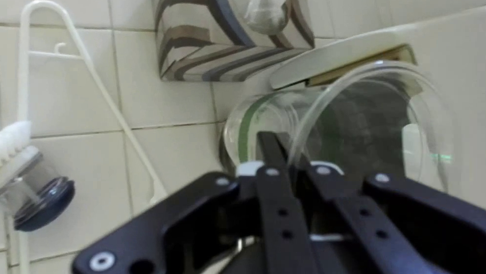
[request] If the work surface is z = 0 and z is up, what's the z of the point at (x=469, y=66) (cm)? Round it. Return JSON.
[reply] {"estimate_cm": 21}
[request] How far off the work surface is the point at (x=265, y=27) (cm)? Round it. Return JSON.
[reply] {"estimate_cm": 14}
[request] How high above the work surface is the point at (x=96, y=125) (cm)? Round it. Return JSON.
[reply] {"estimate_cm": 0}
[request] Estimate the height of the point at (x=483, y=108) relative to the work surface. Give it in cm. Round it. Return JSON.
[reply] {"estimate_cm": 21}
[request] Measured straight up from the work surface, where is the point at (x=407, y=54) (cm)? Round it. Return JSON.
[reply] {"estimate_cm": 20}
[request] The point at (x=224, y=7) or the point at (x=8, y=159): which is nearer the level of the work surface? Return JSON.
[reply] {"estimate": "point at (x=8, y=159)"}
